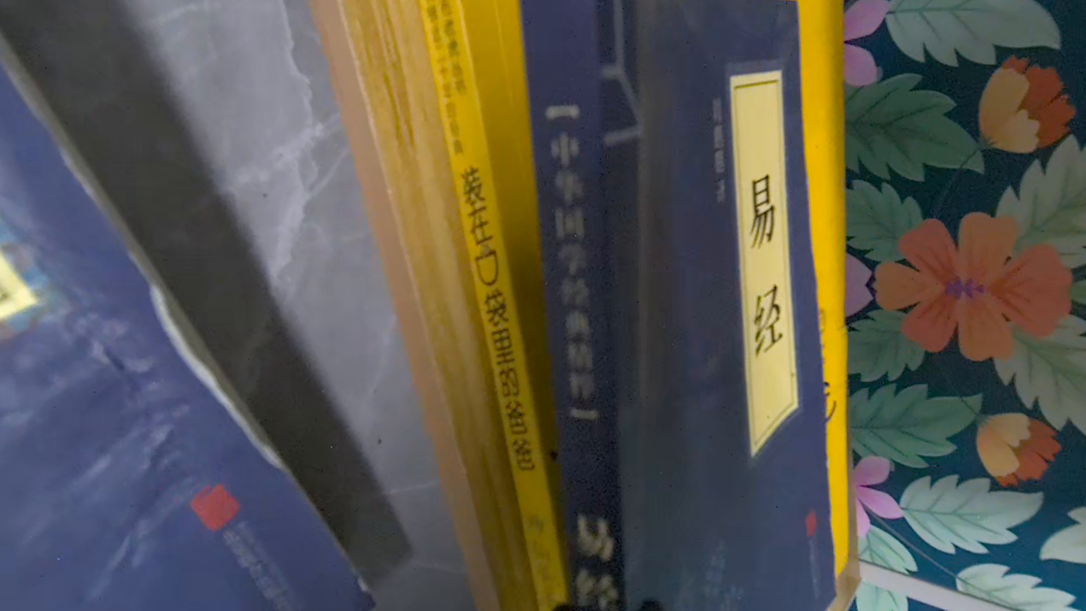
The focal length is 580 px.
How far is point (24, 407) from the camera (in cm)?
8.4
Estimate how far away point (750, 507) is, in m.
0.151
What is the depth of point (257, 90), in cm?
11.9
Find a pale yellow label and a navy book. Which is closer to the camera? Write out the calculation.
Pale yellow label: pixel (754, 91), depth ≈ 14.0 cm
Navy book: pixel (42, 561), depth ≈ 8.8 cm
Comparison: 8.8 < 14.0
Answer: navy book
